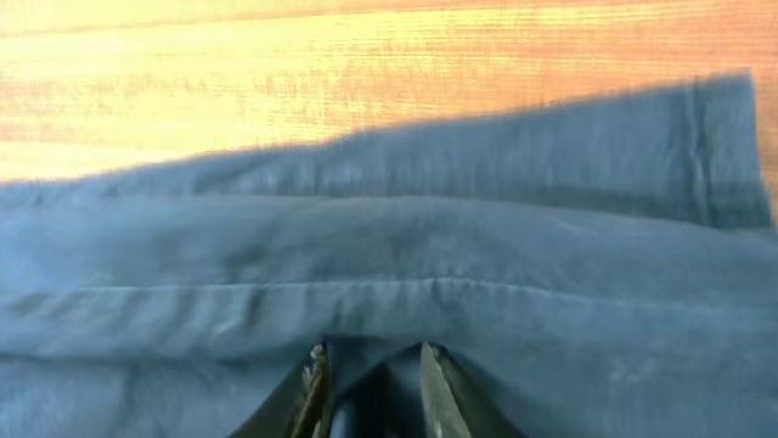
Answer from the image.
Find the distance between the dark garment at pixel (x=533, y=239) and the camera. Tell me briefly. The dark garment at pixel (x=533, y=239) sits about 116 millimeters away.
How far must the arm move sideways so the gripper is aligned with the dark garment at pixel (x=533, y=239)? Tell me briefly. 44 millimeters right, more or less.
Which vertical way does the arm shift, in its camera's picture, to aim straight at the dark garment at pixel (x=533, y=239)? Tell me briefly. I'd say up.
